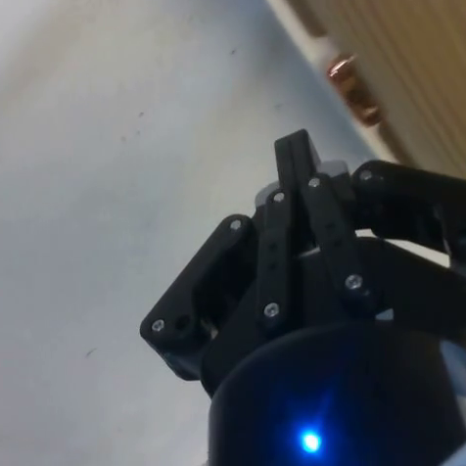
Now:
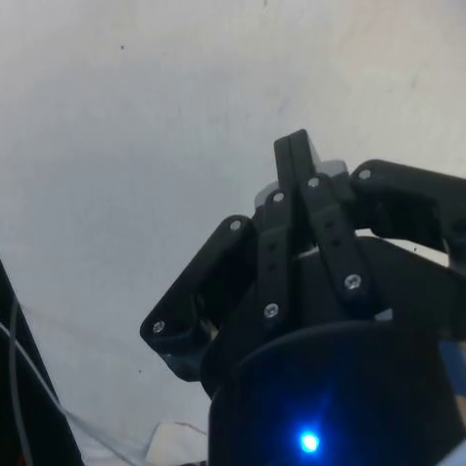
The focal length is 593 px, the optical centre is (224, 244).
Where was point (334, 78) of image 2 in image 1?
[189, 200]
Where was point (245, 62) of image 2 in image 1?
[109, 189]
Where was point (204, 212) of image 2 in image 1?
[81, 317]
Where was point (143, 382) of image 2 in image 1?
out of view
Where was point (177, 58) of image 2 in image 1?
[45, 187]
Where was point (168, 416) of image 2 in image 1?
out of view
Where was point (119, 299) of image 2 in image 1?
[2, 404]
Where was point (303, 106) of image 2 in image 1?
[165, 223]
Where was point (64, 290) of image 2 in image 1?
out of view
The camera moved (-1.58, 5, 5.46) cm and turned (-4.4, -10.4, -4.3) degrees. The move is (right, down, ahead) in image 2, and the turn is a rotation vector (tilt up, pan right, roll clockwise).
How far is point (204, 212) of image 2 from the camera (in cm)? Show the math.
In image 1: (81, 317)
Lens distortion: small
Without the rotation = (81, 317) rotated by (4.4, 10.4, 4.3) degrees = (189, 263)
Disparity in y = 263 - 212 = 51 px
Pixels from centre = 263 - 244 = 19 px
Depth = (focal length · move down - pixels from centre · move ahead) / disparity = (593 · 5 - 19 · 5.46) / 51 = (2965 - 103.74) / 51 = 2861.26 / 51 = 56.1 cm
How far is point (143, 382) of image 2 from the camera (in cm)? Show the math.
In image 1: out of view, so can't triangulate
Estimated depth ≈ 75.4 cm
